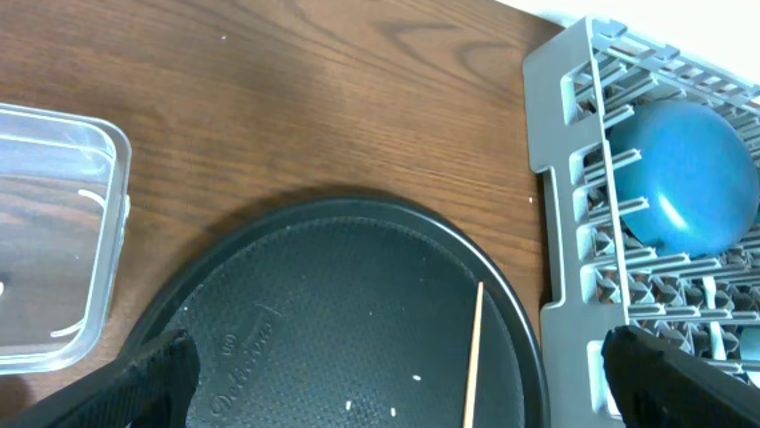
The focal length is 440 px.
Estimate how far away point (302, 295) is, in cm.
35.5
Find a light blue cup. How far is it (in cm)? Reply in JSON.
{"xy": [695, 175], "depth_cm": 46.6}
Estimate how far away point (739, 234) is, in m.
0.481
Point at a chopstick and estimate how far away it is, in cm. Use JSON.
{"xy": [478, 308], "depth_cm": 42.0}
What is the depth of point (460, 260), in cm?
42.5
